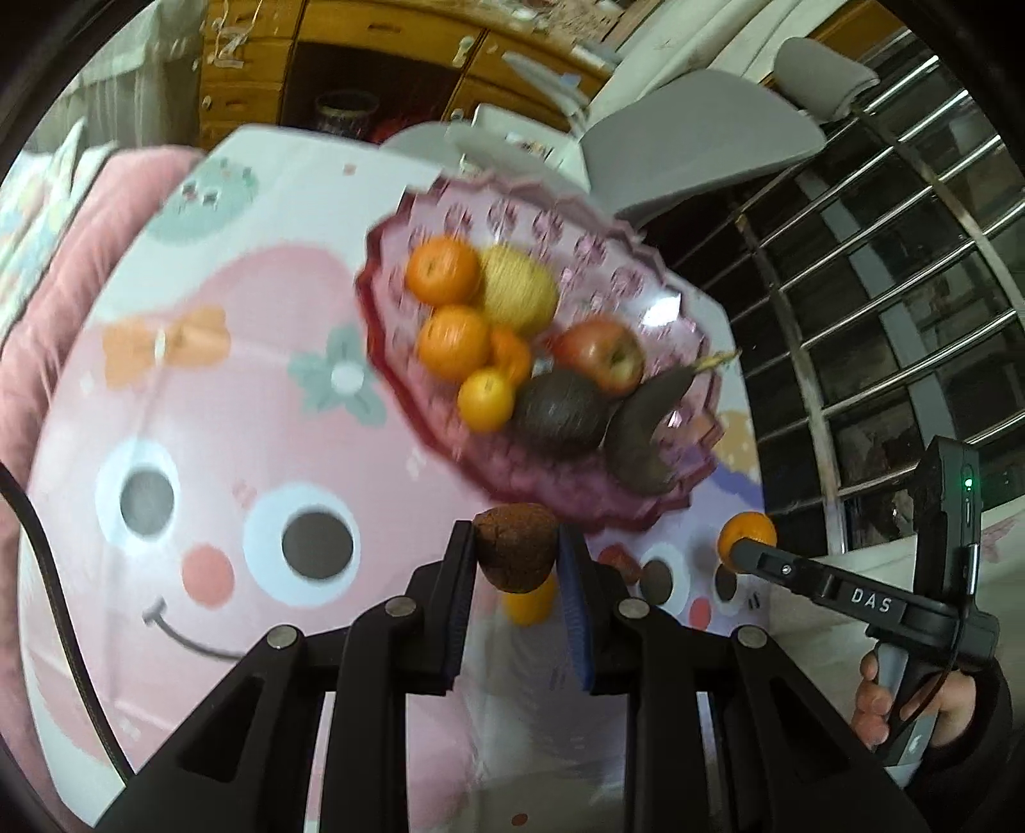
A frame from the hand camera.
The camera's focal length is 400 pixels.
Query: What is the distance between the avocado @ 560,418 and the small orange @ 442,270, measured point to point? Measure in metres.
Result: around 0.103m
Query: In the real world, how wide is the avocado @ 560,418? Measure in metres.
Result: around 0.051m
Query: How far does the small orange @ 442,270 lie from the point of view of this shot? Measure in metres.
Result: around 0.202m
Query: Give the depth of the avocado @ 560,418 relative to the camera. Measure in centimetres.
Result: around 20.3cm
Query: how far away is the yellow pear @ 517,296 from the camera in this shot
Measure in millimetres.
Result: around 230mm
